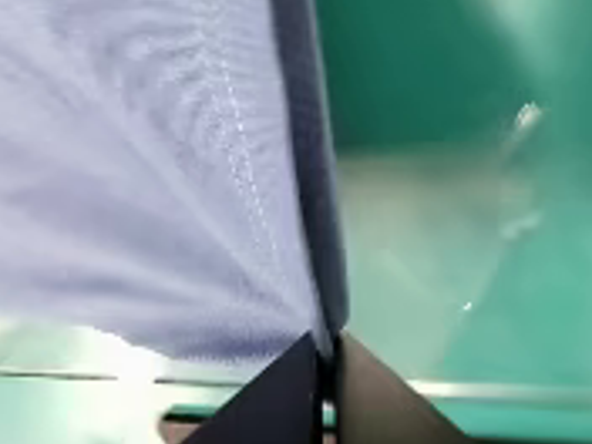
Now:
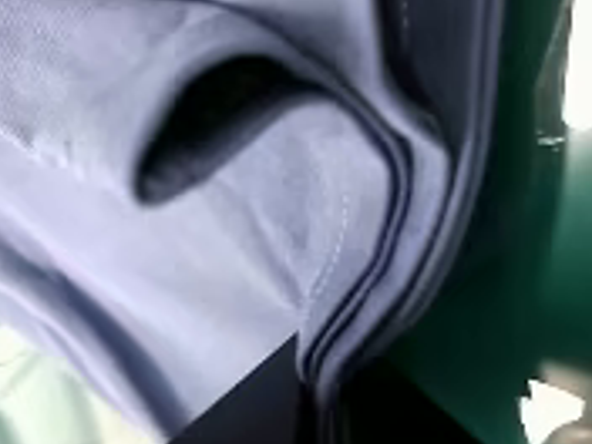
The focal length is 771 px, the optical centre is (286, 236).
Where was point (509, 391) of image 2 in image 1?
out of view
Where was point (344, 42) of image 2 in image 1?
out of view
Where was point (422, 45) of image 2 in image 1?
out of view
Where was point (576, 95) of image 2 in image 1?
out of view
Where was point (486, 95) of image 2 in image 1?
out of view
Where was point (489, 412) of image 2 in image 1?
out of view
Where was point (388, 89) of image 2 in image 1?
out of view
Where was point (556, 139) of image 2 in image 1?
out of view
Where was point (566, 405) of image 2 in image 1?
out of view
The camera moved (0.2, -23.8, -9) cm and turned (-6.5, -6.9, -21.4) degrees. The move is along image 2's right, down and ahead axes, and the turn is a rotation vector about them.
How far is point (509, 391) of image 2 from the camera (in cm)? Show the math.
In image 1: out of view, so can't triangulate
Depth by eye ≈ 17.8 cm
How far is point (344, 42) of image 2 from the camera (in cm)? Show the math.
In image 1: out of view, so can't triangulate
Depth by eye ≈ 15.7 cm
